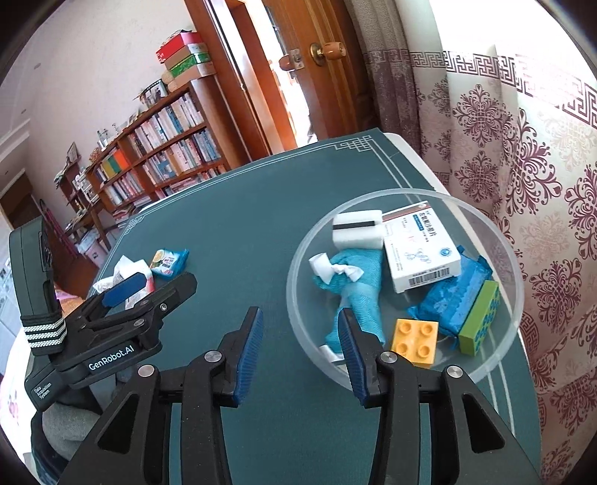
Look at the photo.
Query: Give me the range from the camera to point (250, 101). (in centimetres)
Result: 113.0 cm
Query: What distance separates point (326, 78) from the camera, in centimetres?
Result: 47.9 cm
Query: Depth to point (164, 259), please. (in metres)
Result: 0.330 m
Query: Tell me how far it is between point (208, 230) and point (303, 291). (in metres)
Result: 0.250 m
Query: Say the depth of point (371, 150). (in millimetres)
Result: 401 mm
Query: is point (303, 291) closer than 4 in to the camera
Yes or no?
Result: No
